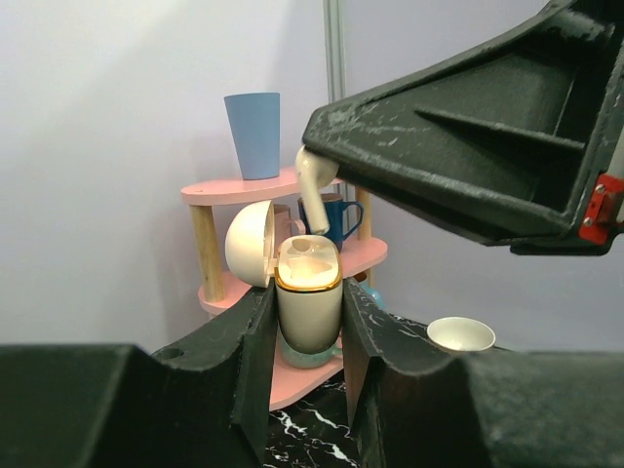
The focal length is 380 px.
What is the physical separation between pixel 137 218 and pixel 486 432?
2.166ft

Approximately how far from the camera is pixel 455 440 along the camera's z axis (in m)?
0.038

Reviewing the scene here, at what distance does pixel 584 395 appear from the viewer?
32 mm

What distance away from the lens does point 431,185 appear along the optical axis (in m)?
0.112

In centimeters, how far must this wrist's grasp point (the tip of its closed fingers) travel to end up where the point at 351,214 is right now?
67.9

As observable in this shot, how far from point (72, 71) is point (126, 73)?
0.242 ft

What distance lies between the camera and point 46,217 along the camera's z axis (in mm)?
521

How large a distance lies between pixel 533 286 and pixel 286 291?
2.475 ft

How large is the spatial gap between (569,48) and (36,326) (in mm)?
654

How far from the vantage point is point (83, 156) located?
0.544 metres

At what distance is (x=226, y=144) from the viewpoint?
724 mm

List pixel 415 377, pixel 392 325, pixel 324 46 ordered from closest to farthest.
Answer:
pixel 415 377
pixel 392 325
pixel 324 46

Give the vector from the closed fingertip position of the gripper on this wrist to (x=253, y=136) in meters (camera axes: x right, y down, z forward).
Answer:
(-0.089, -0.175, 0.433)

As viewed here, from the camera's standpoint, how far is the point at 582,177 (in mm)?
103

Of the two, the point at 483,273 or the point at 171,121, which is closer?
the point at 171,121

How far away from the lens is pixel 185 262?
693mm

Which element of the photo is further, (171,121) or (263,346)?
(171,121)

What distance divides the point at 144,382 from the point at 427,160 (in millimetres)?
102

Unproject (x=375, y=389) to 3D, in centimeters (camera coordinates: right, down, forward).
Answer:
(1.0, 2.5, 6.2)

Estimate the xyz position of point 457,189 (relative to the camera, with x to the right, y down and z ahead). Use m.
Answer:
(0.041, -0.014, 0.109)

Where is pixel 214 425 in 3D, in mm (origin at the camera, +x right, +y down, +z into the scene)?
(-15, 29, 57)

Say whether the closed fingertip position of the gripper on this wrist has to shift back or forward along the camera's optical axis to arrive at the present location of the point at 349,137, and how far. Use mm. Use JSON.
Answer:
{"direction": "back", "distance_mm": 33}

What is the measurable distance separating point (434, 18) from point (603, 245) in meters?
0.781

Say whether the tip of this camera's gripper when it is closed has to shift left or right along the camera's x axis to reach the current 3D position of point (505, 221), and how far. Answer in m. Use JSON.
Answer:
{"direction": "right", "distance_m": 0.058}

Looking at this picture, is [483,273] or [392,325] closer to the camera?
[392,325]

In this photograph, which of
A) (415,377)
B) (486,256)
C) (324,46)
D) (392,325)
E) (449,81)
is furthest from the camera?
(324,46)

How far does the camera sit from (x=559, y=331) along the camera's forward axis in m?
0.719
